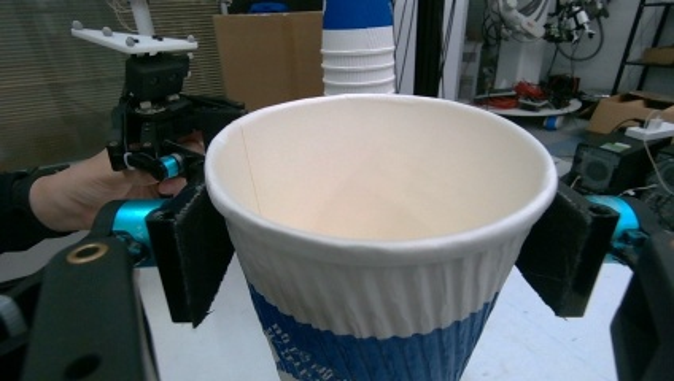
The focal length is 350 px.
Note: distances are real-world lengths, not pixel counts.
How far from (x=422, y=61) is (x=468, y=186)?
1482 mm

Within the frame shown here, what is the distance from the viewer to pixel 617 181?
1.364m

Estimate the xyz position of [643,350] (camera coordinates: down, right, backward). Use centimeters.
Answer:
(2.9, 5.5, -6.2)

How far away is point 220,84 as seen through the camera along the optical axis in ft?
7.656

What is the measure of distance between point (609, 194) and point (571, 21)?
5.872 feet

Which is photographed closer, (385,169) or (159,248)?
(159,248)

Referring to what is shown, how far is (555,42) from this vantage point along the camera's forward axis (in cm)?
253.4

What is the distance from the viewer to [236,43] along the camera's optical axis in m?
1.770

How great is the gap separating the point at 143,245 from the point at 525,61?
330.8cm

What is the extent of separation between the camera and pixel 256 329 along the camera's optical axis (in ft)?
0.975

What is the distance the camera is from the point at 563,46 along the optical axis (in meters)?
3.073

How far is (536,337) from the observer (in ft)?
0.908

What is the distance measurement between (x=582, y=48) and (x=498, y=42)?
0.769 meters

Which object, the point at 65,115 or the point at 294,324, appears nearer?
the point at 294,324

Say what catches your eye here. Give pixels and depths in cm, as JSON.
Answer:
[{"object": "cup", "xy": [374, 262], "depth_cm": 5.2}]

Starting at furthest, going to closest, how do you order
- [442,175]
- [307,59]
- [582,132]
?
[582,132]
[307,59]
[442,175]

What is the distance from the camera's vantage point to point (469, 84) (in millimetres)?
2921

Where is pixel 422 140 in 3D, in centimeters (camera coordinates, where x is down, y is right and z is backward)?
(-1.5, 2.6, -10.6)
